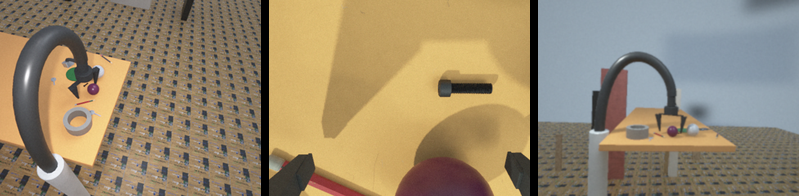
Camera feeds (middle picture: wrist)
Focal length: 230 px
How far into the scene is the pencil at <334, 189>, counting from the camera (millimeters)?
156
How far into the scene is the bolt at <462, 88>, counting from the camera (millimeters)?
121
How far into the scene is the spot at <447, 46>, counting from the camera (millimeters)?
119
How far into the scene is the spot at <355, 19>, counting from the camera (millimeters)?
115
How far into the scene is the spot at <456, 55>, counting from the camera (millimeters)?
121
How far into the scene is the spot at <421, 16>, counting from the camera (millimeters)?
114
